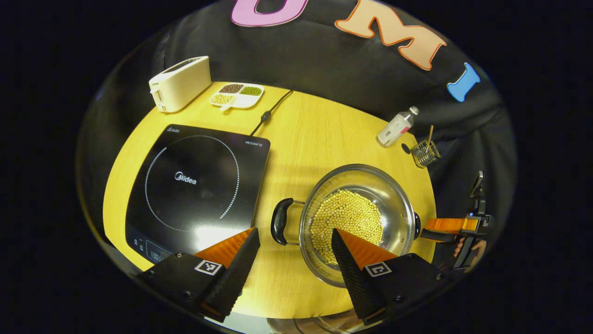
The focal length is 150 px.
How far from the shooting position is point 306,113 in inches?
16.73

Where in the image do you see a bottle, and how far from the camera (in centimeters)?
(396, 127), 35.2 centimeters

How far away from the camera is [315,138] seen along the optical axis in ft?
1.233

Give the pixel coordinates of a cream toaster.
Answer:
[180, 83]

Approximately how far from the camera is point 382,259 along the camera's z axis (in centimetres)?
7.7

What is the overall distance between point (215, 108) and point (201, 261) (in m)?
0.442

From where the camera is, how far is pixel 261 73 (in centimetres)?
41.7

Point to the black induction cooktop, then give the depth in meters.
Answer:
[199, 185], 0.204 meters

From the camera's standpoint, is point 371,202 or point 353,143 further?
point 353,143

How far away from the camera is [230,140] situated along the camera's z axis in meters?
0.258

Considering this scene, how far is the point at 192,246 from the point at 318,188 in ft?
0.748

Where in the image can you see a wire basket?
(426, 152)

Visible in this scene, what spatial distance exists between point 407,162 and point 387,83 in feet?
1.079

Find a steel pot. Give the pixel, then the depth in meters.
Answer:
(399, 199), 0.258 meters

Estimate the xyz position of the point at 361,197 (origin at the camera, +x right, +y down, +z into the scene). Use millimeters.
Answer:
(137, 67, 291)

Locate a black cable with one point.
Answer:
[268,113]

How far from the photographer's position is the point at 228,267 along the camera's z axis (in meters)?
0.070

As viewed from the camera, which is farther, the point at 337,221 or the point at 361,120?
the point at 361,120

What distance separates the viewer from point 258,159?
256 mm

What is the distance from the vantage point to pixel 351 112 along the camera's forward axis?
19.46 inches

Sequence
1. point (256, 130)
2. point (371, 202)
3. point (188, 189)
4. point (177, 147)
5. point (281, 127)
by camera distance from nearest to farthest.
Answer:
point (188, 189)
point (177, 147)
point (371, 202)
point (256, 130)
point (281, 127)

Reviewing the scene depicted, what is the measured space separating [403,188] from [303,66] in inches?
21.26

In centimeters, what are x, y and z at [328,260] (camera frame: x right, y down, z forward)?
(5.6, 18.5, 21.5)
